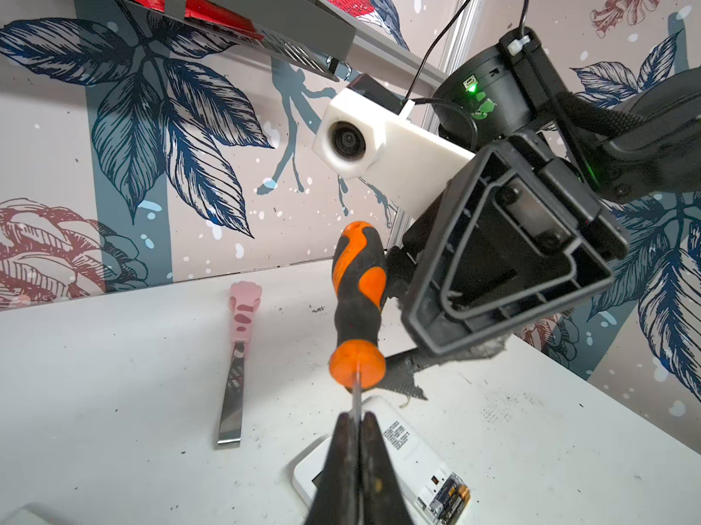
Which is further into the scene, the spot at pixel <79, 305> or the spot at pixel <153, 379>?
spot at pixel <79, 305>
Which is further into the scene, the spot at pixel <378, 355> or the spot at pixel <667, 480>?
spot at pixel <667, 480>
Which is further into the scene, the spot at pixel <619, 368> or the spot at pixel <58, 29>?
spot at pixel <619, 368>
Has the spot at pixel <119, 20> got more than 20 centimetres of space between it and the camera? Reply YES or NO.
YES.
How far is it from the spot at pixel <153, 379> over to the spot at pixel <58, 29>, in cm?
37.0
